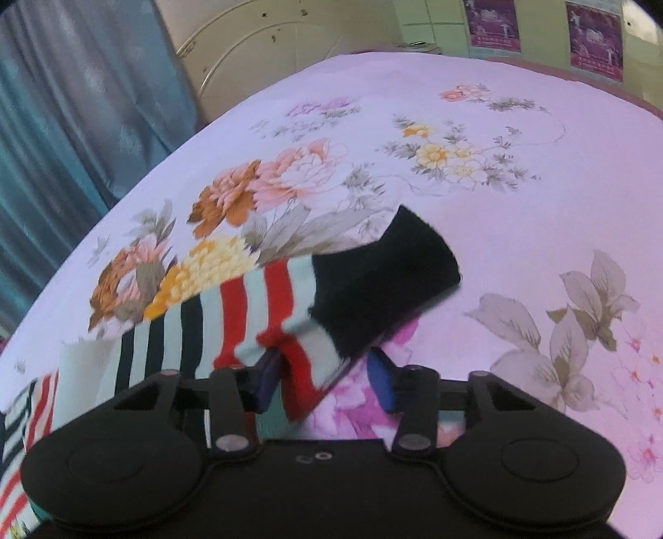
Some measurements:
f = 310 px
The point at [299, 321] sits 16.3 centimeters from the camera.
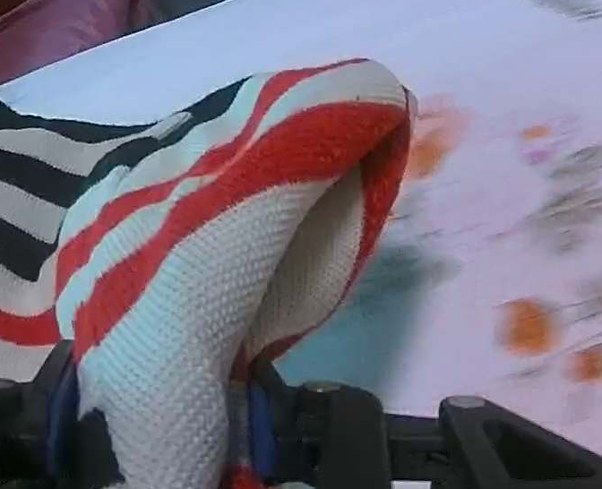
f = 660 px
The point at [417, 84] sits 35.8 centimeters from the camera.
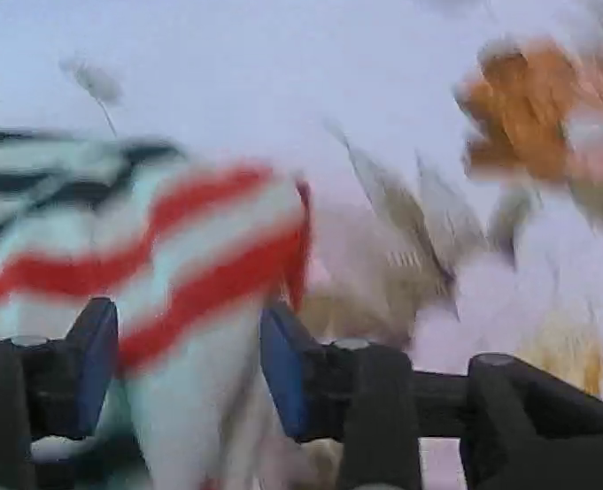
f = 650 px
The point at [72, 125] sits 33.7 centimeters from the camera.
